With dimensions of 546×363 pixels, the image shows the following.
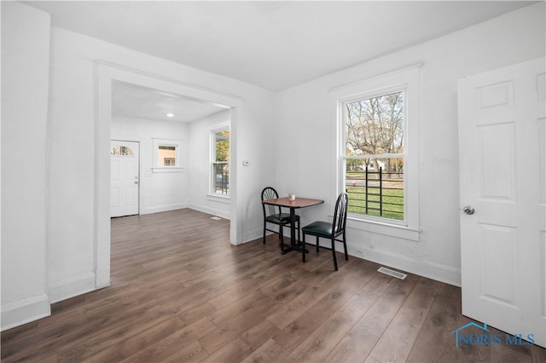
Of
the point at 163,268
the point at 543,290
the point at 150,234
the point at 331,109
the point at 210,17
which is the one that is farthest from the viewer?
the point at 150,234

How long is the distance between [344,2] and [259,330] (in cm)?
294

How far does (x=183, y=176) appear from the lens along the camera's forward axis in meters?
7.35

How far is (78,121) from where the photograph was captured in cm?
239

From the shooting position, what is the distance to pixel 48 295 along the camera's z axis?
2.17m

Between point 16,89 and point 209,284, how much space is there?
2555mm

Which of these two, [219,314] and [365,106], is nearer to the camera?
[219,314]

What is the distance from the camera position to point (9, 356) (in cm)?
158

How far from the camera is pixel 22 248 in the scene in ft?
6.48

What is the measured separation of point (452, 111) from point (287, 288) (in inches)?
106

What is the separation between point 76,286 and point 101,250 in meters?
0.39

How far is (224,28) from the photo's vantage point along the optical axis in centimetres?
238

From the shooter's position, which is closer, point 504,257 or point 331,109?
point 504,257

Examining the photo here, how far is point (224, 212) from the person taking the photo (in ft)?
19.7

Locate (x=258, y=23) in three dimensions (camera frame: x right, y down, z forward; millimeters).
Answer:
(-145, -1634, 2299)

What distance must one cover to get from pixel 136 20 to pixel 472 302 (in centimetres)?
414

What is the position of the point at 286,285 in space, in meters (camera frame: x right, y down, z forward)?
(0.15, 1.18, 2.53)

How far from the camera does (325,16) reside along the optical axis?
2.20 m

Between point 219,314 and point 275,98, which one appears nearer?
point 219,314

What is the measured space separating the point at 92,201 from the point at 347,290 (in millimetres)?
2982

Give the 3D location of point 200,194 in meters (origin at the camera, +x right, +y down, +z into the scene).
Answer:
(-2.27, 0.41, 6.93)

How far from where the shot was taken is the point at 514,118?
5.88ft

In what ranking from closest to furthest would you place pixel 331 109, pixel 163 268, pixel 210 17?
1. pixel 210 17
2. pixel 163 268
3. pixel 331 109
